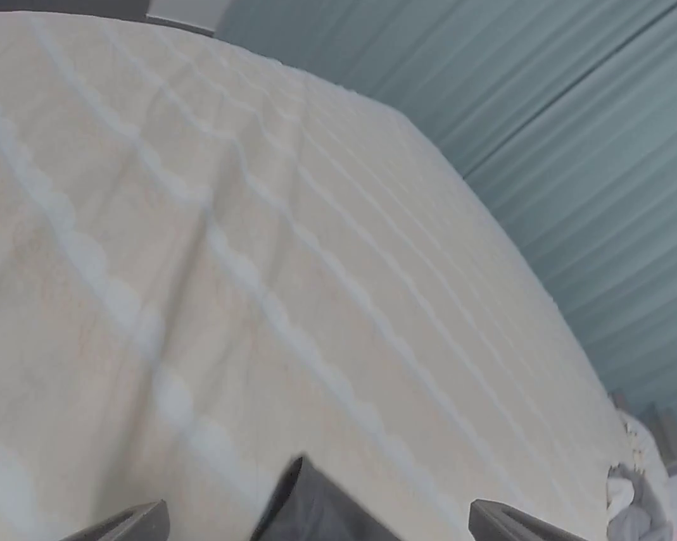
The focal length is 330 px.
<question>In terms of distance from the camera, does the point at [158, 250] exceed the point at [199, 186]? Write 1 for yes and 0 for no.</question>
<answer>0</answer>
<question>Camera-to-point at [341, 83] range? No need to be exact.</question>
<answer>Looks like 64 inches.</answer>
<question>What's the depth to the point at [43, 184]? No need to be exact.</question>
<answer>It's about 5 inches away.</answer>
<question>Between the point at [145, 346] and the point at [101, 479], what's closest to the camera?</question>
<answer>The point at [101, 479] is nearer the lens.</answer>
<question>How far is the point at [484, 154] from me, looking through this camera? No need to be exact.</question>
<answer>Roughly 54 inches.</answer>
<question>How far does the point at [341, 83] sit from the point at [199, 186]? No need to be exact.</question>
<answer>They're about 66 inches apart.</answer>
